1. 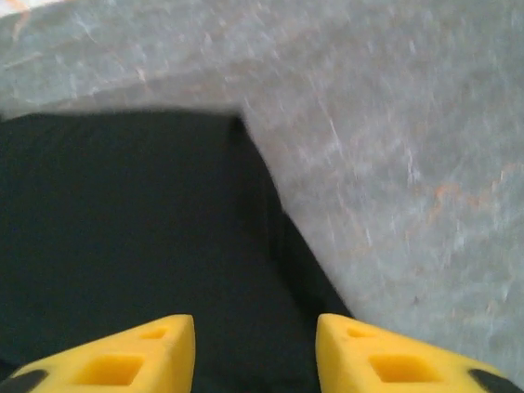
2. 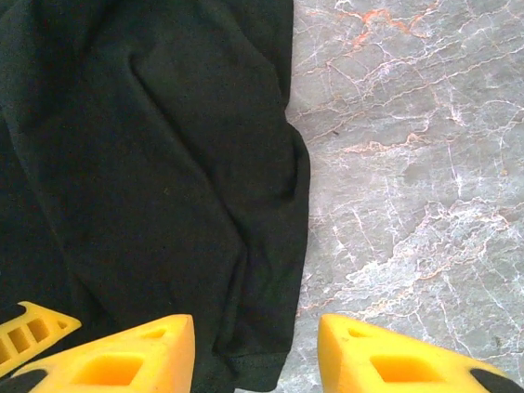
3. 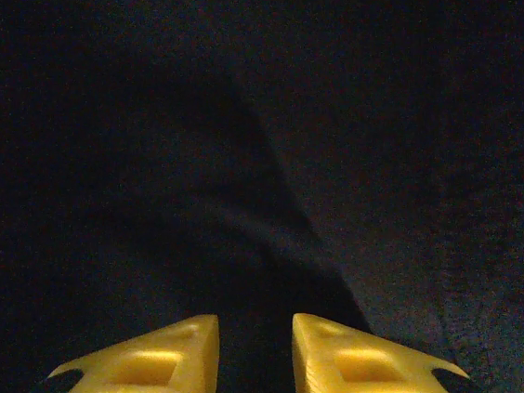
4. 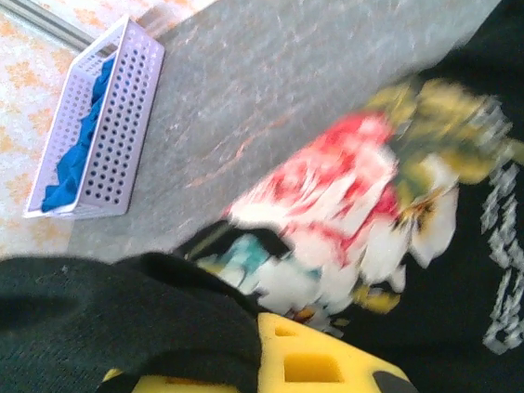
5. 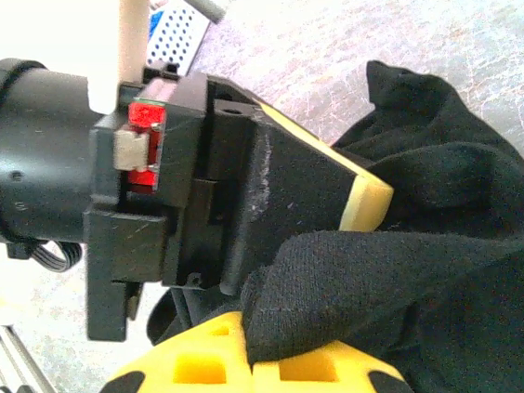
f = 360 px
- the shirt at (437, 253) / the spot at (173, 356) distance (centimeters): 6.1
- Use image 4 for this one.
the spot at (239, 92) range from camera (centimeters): 45.9
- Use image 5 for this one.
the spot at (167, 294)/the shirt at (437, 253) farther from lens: spot at (167, 294)
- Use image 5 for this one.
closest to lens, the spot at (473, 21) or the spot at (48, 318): spot at (473, 21)
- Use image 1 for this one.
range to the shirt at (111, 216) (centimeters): 24.9
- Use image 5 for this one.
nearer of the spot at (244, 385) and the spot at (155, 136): spot at (244, 385)
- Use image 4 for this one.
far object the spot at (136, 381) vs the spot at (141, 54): spot at (141, 54)
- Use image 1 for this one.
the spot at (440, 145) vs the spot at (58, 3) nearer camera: spot at (440, 145)
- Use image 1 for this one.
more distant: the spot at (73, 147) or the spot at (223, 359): spot at (73, 147)
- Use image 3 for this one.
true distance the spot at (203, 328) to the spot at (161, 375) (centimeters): 1.3
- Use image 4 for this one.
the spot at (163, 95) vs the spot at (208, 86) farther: spot at (163, 95)
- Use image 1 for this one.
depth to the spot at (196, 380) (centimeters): 21.0
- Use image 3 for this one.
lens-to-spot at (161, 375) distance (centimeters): 7.2
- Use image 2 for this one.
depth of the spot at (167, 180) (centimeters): 22.1
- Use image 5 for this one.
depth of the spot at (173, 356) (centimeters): 6.9
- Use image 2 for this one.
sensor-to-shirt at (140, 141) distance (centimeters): 22.5
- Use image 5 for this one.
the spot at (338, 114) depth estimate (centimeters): 36.4
